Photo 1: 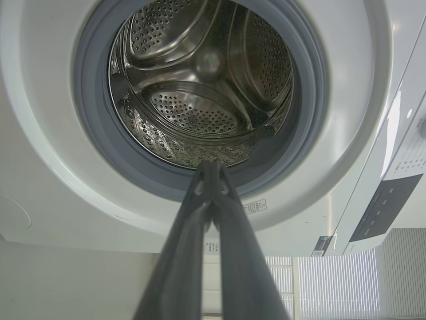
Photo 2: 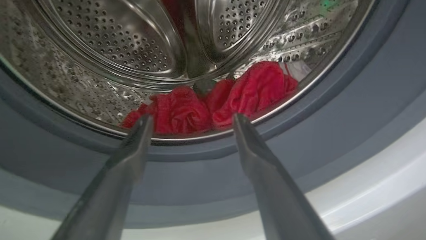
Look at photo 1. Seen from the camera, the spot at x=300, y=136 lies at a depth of 319 millimeters.
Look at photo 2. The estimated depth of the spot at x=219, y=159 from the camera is 223 millimeters.
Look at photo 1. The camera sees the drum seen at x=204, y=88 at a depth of 685 millimeters.
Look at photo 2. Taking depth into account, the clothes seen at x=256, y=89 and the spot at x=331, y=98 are 101 millimeters apart.
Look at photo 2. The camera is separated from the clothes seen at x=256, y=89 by 288 millimeters.
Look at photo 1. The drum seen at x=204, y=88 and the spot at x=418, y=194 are 581 millimeters apart.
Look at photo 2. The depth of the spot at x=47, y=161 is 129 millimeters.
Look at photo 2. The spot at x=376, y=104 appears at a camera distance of 173 millimeters.
